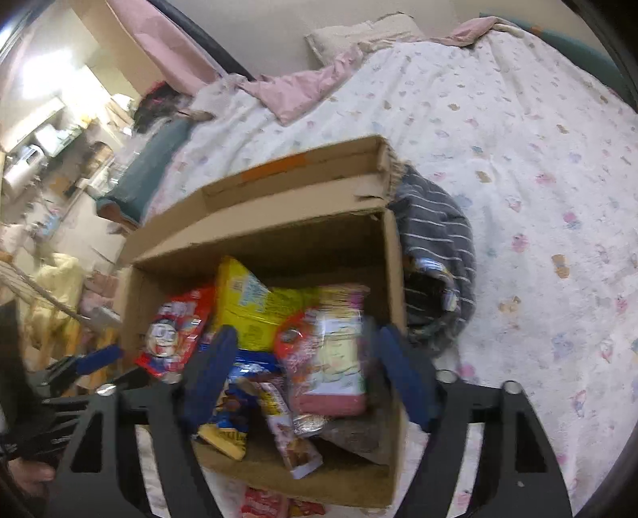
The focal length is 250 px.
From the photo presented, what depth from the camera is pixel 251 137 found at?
56.8 centimetres

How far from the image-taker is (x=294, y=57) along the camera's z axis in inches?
41.41

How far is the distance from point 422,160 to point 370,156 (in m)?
0.10

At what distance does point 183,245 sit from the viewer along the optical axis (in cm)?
19.5

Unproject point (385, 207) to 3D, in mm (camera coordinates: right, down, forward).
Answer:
(38, -30, 138)

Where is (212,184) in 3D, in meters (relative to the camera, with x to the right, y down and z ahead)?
(-0.168, -0.120, 0.355)

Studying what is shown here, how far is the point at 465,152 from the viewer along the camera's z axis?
29.3 centimetres

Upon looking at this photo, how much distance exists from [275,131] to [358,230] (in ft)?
1.81

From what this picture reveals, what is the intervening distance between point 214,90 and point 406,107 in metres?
0.65

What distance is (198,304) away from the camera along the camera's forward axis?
23.0 cm

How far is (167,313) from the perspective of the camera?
0.24 metres

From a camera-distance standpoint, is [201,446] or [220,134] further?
[220,134]

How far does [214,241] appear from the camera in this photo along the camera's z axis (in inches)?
7.15

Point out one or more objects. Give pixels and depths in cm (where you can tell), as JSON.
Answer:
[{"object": "yellow bag", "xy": [254, 306], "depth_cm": 19.4}, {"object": "box", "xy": [393, 271], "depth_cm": 12.8}, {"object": "pink-and-white pack", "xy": [335, 354], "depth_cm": 14.6}, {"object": "red packet", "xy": [262, 505]}, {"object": "grey striped cloth", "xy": [439, 254], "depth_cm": 19.3}]

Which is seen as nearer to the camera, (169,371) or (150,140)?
(169,371)

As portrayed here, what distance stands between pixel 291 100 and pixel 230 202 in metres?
0.45

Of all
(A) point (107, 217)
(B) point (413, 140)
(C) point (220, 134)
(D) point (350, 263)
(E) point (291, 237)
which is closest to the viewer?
(E) point (291, 237)

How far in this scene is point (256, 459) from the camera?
14.2 cm
